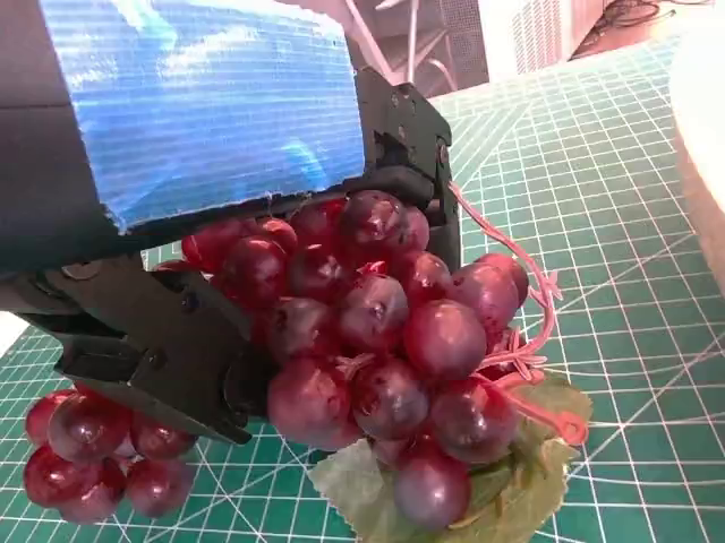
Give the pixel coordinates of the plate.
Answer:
[702,112]

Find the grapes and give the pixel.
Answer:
[385, 329]

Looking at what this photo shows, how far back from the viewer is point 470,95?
299 mm

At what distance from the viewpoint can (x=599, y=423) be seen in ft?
0.37

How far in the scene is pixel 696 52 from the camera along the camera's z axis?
115 mm

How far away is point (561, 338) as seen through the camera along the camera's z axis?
0.13 metres

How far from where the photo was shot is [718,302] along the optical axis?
126mm

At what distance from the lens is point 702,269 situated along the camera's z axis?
0.446 feet
